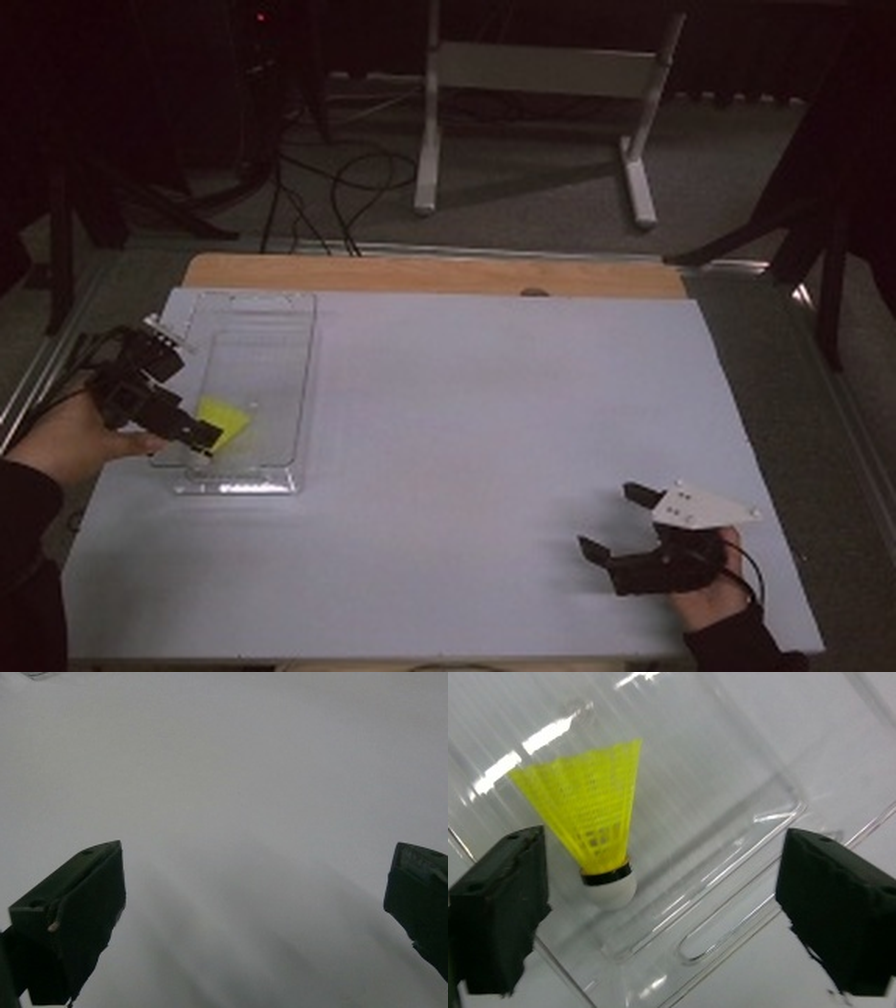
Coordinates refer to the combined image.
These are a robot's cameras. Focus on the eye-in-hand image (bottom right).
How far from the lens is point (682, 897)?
0.202 m

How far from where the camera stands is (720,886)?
20.7 cm

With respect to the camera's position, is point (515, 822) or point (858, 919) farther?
point (515, 822)

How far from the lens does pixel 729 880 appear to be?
0.208 meters

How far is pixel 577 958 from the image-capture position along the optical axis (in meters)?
0.188

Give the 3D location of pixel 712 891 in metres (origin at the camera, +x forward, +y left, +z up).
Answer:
(0.206, -0.023, -0.031)

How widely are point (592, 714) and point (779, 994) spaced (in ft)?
0.661

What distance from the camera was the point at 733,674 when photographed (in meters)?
0.212

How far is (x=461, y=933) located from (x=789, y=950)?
0.636 feet

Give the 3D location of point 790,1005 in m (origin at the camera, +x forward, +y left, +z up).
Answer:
(0.215, -0.071, -0.101)

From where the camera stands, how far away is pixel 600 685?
195 mm

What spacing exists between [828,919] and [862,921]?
1.2cm

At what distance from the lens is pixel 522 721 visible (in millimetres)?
185

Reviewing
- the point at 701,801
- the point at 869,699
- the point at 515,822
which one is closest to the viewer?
the point at 515,822

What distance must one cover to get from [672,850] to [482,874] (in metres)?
0.136

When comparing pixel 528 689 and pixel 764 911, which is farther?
pixel 764 911

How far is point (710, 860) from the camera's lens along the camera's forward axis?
0.206 m
